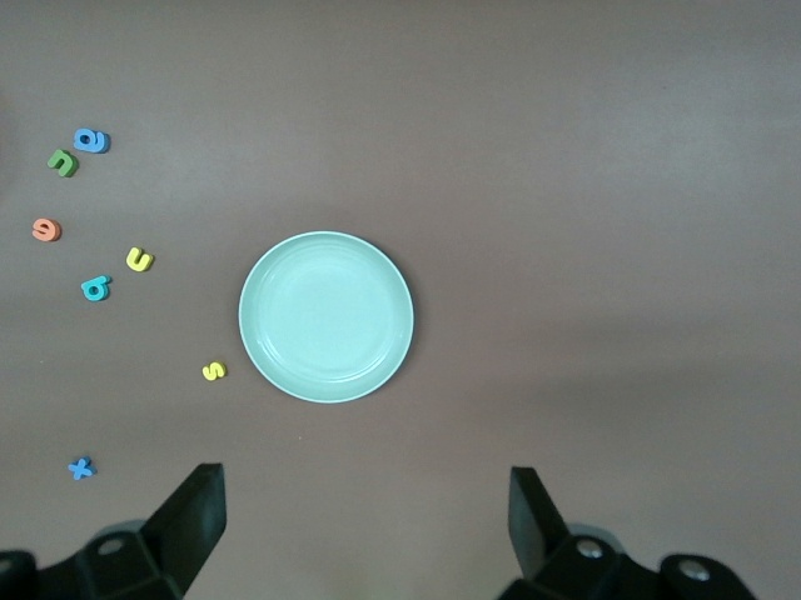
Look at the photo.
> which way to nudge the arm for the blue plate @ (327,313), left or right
left
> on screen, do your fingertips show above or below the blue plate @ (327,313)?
below
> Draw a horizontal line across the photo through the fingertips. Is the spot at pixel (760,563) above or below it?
below
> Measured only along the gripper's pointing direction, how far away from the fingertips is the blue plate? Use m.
0.407
